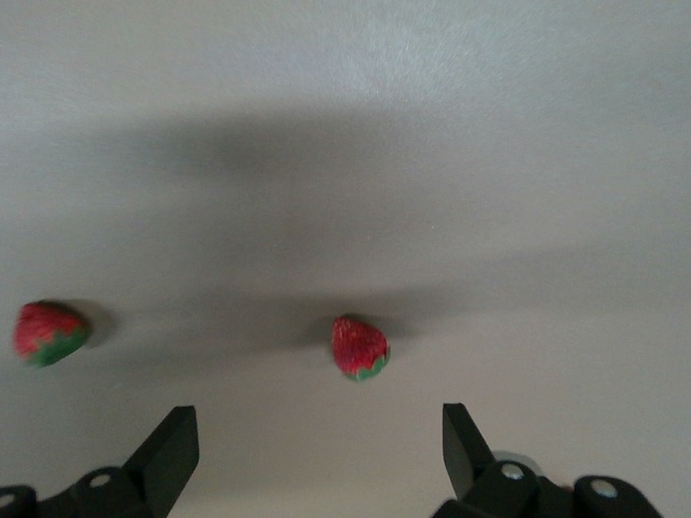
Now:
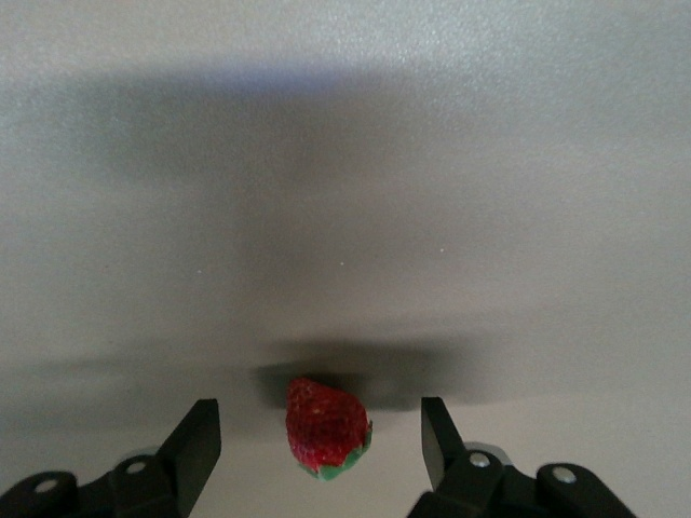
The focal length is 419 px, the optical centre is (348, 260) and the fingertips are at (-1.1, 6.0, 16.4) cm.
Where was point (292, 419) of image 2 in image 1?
[336, 342]
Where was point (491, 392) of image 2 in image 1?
[473, 320]
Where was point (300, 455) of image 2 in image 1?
[343, 363]
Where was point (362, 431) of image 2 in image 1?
[384, 349]
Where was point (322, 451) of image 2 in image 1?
[358, 359]
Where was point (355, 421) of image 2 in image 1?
[379, 343]
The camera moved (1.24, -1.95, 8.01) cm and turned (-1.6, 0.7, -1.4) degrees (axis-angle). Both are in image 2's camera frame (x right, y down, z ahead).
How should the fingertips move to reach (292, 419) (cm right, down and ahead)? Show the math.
Match in image 1: (336, 342)
Lens distortion: small
Corrected for the turn = (336, 342) rotated by (1.6, -0.7, 1.4) degrees = (329, 330)
Parallax in y = 330 − 419 = -89 px
Pixels from centre = 330 − 260 = 70 px
Depth = (focal length × move down − pixels from centre × move ahead) / parallax = (419 × (-1.95) − 70 × 8.01) / (-89) = (-817.05 − 560.7) / (-89) = -1377.75 / (-89) = 15.5 cm
Right of the camera = (x − centre x) × depth / focal length = (292 − 348) × 15.5 / 419 = -2.1 cm
Down from the camera = (y − centre y) × depth / focal length = (419 − 260) × 15.5 / 419 = 5.9 cm
Offset = (right, down, depth) − fingertips = (-2.1, 5.9, 15.5) − (-1.1, 6.0, 16.4) = (-1.0, -0.1, -0.9) cm
Between the fingers? yes
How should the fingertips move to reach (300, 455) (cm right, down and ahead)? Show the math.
Match in image 1: (343, 363)
Lens distortion: small
Corrected for the turn = (343, 363) rotated by (1.6, -0.7, 1.4) degrees = (336, 350)
Parallax in y = 350 − 455 = -105 px
Pixels from centre = 350 − 260 = 90 px
Depth = (focal length × move down − pixels from centre × move ahead) / parallax = (419 × (-1.95) − 90 × 8.01) / (-105) = (-817.05 − 720.9) / (-105) = -1537.95 / (-105) = 14.6 cm
Right of the camera = (x − centre x) × depth / focal length = (300 − 348) × 14.6 / 419 = -1.7 cm
Down from the camera = (y − centre y) × depth / focal length = (455 − 260) × 14.6 / 419 = 6.8 cm
Offset = (right, down, depth) − fingertips = (-1.7, 6.8, 14.6) − (-1.1, 6.0, 16.4) = (-0.6, 0.8, -1.8) cm
Between the fingers? yes
